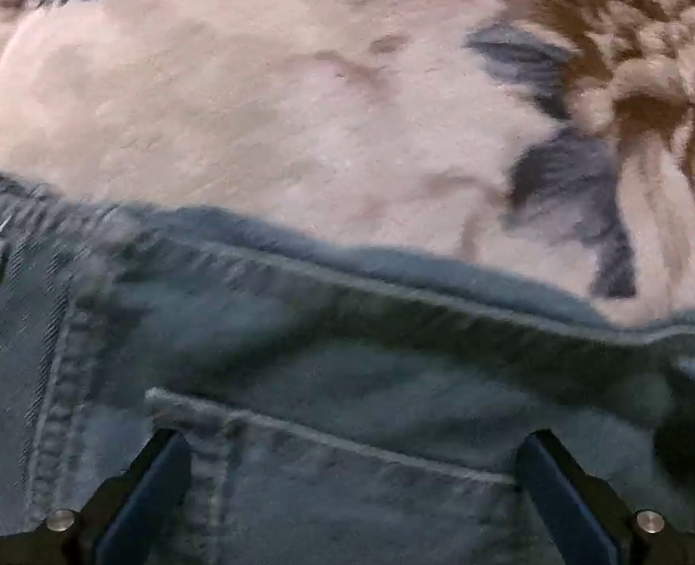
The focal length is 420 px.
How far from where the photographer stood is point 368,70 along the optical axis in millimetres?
153

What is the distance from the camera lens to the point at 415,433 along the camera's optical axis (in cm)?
11.3

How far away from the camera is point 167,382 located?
0.114 m

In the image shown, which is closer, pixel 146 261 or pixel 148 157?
pixel 146 261

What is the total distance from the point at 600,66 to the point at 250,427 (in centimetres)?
19.6

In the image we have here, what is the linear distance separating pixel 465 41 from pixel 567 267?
0.101 metres

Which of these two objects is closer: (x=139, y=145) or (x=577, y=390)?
(x=577, y=390)

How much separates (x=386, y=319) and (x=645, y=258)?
10.6 centimetres

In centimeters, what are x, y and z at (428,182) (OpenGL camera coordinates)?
(2.9, 3.6, -14.7)

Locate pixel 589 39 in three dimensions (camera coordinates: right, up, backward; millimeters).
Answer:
(108, 112, -144)

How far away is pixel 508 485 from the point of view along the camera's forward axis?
11.1 centimetres

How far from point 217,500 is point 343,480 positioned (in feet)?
0.126

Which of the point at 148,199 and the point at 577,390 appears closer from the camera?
the point at 577,390

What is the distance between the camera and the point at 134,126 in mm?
157

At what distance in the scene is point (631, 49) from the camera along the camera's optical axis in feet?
0.456

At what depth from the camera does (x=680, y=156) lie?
0.138 meters

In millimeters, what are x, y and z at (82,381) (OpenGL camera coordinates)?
(-85, -30, -113)

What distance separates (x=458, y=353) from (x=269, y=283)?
58 mm

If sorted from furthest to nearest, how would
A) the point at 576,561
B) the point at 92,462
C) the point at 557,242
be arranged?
1. the point at 557,242
2. the point at 92,462
3. the point at 576,561

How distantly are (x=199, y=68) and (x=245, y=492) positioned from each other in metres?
0.164

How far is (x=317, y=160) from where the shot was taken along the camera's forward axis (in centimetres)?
15.2

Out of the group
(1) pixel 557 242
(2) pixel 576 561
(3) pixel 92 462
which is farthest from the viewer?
(1) pixel 557 242

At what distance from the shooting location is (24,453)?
0.345 feet
